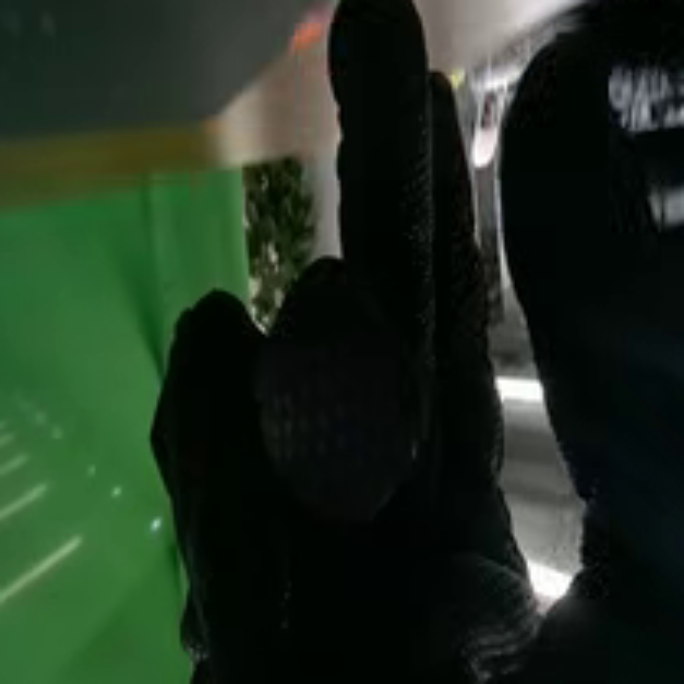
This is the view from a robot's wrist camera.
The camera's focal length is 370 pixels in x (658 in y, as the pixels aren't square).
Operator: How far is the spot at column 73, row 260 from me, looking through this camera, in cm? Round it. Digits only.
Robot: 108
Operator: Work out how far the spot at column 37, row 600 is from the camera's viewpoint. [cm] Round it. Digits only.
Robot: 100
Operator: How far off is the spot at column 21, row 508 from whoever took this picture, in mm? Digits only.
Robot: 977
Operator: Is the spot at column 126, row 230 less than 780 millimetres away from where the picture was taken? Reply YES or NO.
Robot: NO
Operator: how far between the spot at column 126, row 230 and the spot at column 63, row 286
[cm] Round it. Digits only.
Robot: 20
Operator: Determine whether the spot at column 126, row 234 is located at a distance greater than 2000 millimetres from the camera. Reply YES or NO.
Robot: NO
